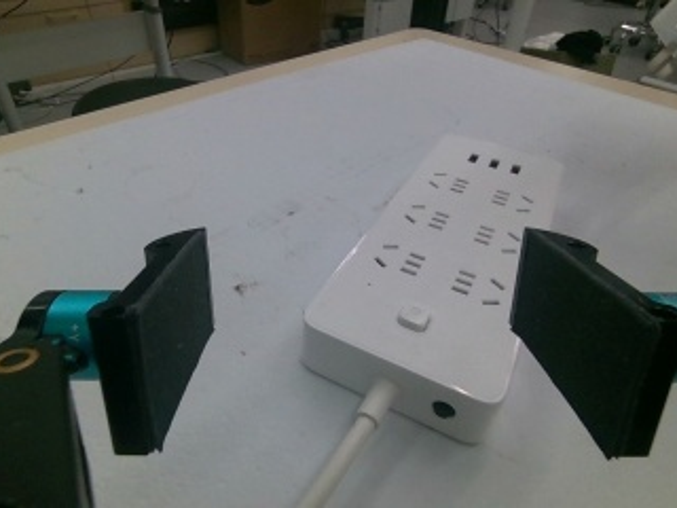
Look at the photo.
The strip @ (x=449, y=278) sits 0.221m from the camera.
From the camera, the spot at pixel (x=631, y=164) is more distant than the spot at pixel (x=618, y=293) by 0.311m.
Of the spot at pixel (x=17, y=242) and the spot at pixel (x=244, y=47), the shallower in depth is the spot at pixel (x=17, y=242).
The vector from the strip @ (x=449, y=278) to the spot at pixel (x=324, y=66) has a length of 0.400m.
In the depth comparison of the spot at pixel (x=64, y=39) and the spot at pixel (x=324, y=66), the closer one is the spot at pixel (x=324, y=66).
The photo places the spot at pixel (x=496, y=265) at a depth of 0.230m.
